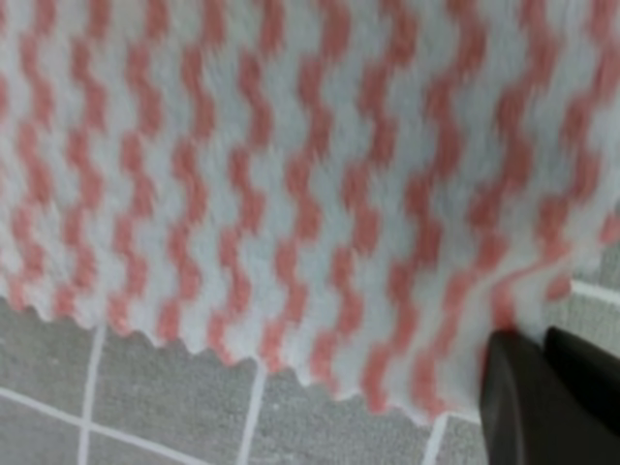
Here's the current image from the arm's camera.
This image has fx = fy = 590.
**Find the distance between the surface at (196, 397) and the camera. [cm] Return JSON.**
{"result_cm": 17.6}

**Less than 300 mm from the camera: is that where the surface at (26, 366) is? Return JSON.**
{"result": true}

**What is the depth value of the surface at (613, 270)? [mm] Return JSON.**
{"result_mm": 142}

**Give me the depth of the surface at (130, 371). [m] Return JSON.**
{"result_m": 0.179}

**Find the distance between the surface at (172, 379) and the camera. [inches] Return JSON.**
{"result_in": 7.0}

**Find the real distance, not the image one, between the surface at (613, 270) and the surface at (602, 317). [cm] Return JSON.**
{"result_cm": 1.2}

